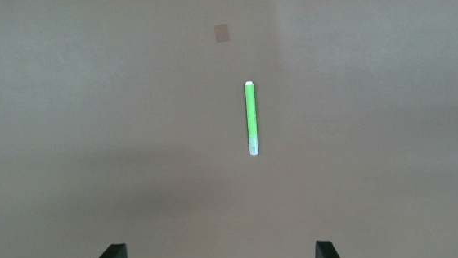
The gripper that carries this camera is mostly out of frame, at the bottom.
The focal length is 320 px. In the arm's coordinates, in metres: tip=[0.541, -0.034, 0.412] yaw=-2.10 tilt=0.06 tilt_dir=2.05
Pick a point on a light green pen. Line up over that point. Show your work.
Light green pen: pixel (249, 87)
Spot straight below the gripper: (244, 131)
Offset right in the picture ≈ 0.010 m
Offset up in the picture ≈ 0.079 m
Picture right, in the arm's axes = (cos(yaw), sin(yaw)) = (cos(-2.10), sin(-2.10)) = (-0.505, -0.863)
Picture up, in the arm's axes = (-sin(yaw), cos(yaw)) = (0.863, -0.505)
Move = offset right · picture right + offset up · picture up = 0.010 · (-0.505, -0.863) + 0.079 · (0.863, -0.505) = (0.063, -0.049) m
Goal = tip + move = (0.541, -0.034) + (0.063, -0.049) = (0.604, -0.083) m
Distance to move = √(0.063² + (-0.049)²) = 0.080 m
Lined up already (within 0.02 m)? 0.080 ≥ 0.02, so no
